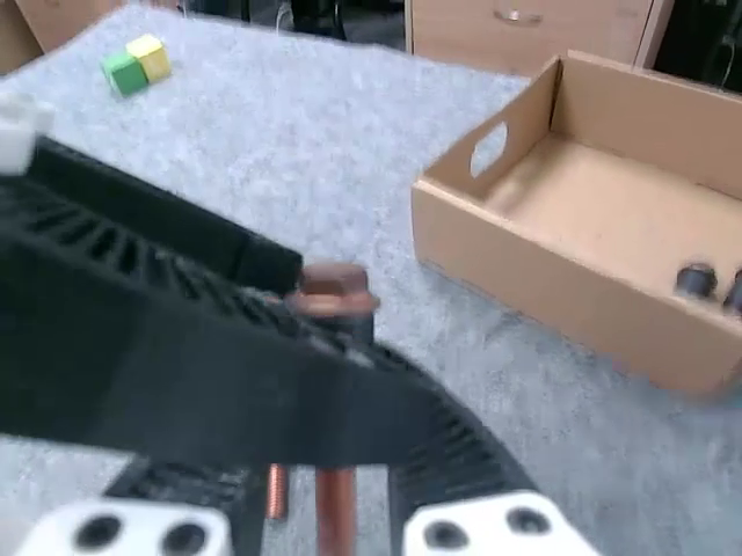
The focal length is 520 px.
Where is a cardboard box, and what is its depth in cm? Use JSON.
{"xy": [611, 188], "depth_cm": 36.7}
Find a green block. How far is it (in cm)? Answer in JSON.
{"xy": [122, 68], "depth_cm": 55.6}
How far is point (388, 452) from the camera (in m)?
0.094
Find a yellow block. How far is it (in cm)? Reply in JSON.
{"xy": [145, 49], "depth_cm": 57.0}
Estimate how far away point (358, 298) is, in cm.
11.1
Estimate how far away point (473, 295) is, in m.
0.323
